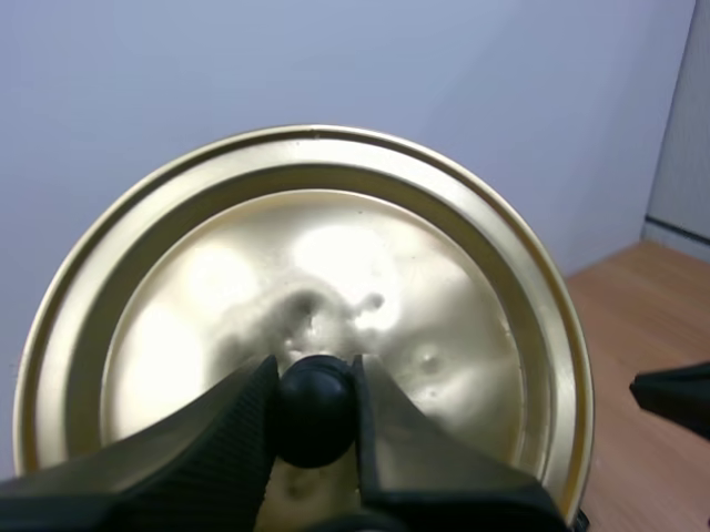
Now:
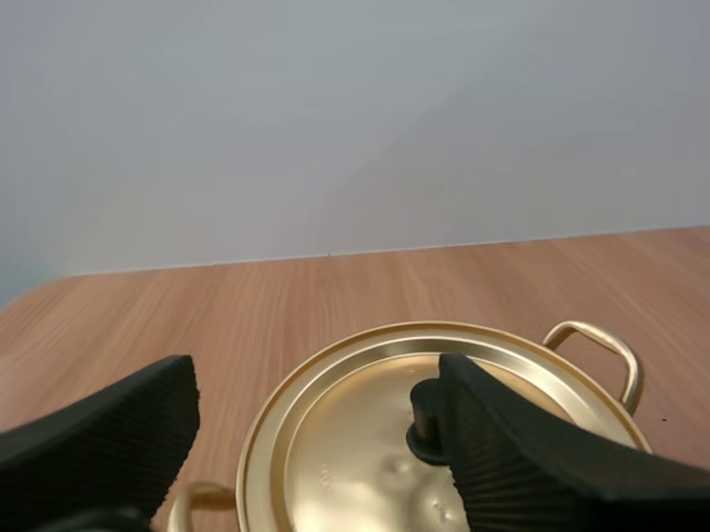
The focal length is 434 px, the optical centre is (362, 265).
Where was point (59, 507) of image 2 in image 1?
on the gripper
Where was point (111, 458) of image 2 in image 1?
on the gripper
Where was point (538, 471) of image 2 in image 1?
on the gripper
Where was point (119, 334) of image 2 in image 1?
out of view
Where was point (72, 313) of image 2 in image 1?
out of view
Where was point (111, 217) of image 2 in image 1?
out of view
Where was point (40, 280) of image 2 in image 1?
out of view
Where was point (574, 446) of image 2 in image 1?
on the gripper
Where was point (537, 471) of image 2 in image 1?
on the gripper
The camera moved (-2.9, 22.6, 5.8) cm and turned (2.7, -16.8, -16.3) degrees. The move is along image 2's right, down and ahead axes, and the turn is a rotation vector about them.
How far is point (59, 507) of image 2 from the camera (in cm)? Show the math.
Same point in image 1: it moves with the camera, so can't triangulate
Depth ≈ 6.9 cm
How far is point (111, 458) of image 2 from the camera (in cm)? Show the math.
Same point in image 1: it moves with the camera, so can't triangulate
Depth ≈ 8.1 cm
